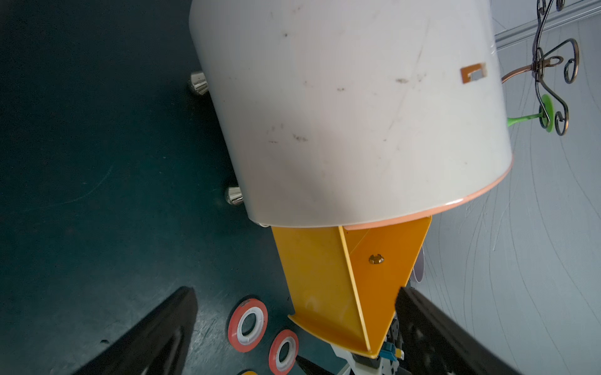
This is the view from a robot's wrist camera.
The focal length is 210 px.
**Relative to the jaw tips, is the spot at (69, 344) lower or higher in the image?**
lower

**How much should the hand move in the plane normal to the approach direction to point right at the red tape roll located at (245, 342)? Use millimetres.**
left by 64 mm and down by 192 mm

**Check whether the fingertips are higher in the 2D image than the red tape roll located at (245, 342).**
yes

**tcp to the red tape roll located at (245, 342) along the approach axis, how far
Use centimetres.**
8.3 cm

